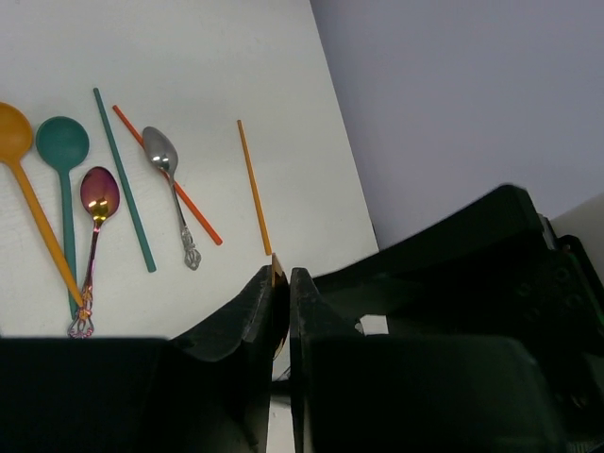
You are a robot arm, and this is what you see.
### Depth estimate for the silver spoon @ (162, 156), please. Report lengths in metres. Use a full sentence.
Seen from the camera, the silver spoon @ (162, 156) lies at a depth of 0.388 m.

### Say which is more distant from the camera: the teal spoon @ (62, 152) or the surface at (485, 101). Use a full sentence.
Of the pair the teal spoon @ (62, 152) and the surface at (485, 101), the one farther out is the surface at (485, 101).

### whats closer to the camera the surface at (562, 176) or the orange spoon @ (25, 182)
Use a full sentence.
Looking at the surface at (562, 176) and the orange spoon @ (25, 182), what sits nearer the lens is the orange spoon @ (25, 182).

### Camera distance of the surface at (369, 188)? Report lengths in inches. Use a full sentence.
The z-distance from the camera to the surface at (369, 188) is 30.8 in.

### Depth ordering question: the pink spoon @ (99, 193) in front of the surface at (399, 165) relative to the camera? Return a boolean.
true

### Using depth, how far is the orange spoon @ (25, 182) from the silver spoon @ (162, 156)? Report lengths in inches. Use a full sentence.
The actual distance between the orange spoon @ (25, 182) and the silver spoon @ (162, 156) is close to 5.0 in.

